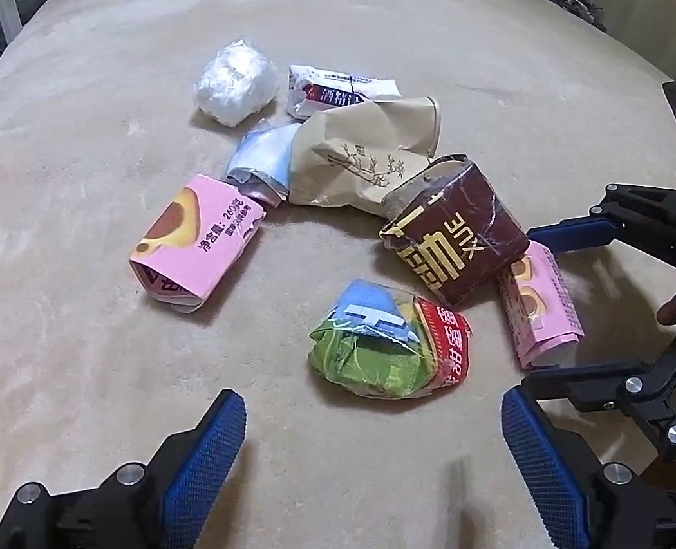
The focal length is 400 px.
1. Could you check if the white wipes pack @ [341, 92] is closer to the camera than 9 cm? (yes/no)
No
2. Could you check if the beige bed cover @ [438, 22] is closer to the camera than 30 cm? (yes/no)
No
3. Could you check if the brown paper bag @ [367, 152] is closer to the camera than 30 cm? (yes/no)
Yes
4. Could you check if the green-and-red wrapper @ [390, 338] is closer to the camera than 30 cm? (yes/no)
Yes
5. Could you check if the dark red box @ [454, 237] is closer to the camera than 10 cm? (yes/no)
No
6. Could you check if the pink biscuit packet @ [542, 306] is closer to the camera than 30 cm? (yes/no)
Yes
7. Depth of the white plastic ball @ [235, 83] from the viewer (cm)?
22.1 cm
